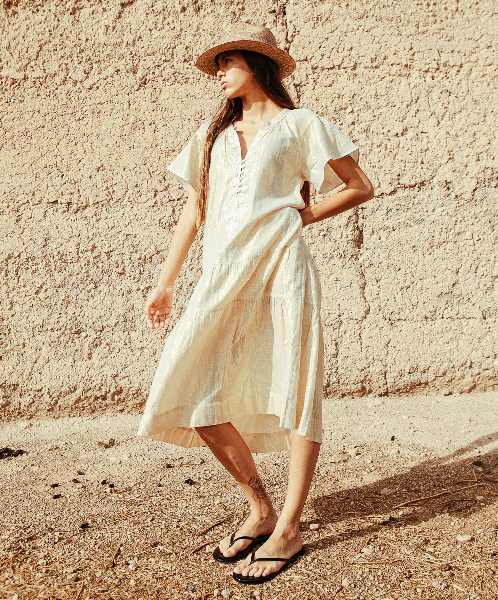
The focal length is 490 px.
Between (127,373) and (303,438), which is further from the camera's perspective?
(127,373)

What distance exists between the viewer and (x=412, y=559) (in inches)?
67.6

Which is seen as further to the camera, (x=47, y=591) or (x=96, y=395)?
(x=96, y=395)

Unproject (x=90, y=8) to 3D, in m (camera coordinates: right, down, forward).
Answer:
(-1.07, -1.96, 3.27)

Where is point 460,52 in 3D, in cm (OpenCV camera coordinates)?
(144, -169, 332)

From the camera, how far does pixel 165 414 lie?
1.65m

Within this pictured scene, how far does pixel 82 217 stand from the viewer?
10.7 ft

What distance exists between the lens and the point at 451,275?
3.30m

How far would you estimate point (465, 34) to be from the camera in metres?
3.32

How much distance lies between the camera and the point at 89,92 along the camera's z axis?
329 cm

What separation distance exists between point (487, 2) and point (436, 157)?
1.12m

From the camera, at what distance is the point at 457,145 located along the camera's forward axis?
3309 millimetres

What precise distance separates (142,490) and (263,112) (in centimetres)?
183

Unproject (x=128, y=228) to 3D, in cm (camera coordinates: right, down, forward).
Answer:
(-81, -48, 328)

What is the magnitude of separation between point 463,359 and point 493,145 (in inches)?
57.8

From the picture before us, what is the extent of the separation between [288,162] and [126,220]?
1794mm

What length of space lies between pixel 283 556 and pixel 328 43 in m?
3.13

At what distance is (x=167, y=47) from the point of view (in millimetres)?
3291

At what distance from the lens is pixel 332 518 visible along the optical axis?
6.68 feet

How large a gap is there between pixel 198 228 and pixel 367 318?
1791 mm

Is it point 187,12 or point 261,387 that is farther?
point 187,12
